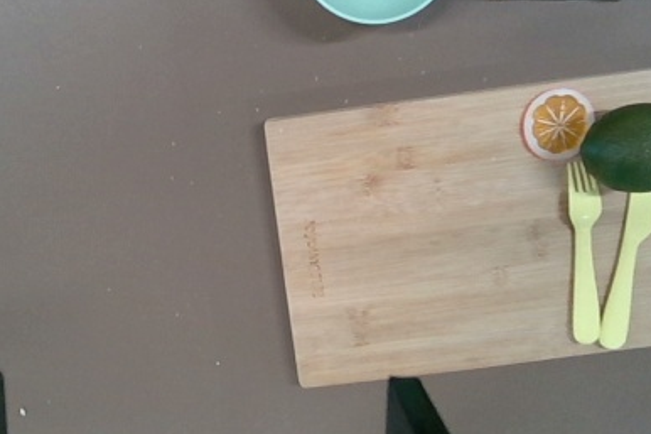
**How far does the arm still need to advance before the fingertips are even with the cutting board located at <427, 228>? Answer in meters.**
0.373 m.

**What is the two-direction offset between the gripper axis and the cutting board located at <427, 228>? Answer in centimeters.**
16.5 cm right and 4.5 cm down.

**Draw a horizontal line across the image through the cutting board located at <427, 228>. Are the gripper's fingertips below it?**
Yes.

